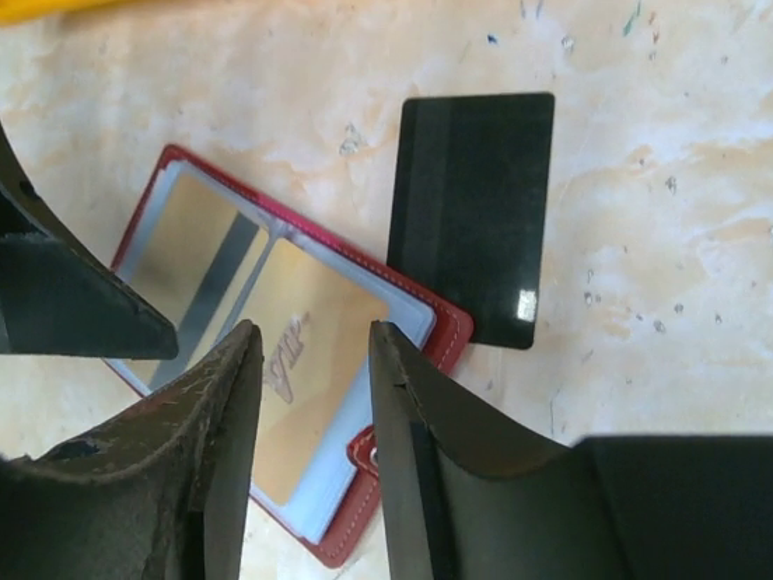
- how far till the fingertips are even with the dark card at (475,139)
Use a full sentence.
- Projected onto the approach axis, the distance from the fingertips to the dark card at (475,139) comes to 8.3 cm.
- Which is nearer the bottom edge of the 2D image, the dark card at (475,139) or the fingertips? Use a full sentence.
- The fingertips are closer to the bottom edge than the dark card at (475,139).
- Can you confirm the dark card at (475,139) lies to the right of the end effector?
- Yes.
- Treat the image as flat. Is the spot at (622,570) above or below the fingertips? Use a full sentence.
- The spot at (622,570) appears below the fingertips in the image.
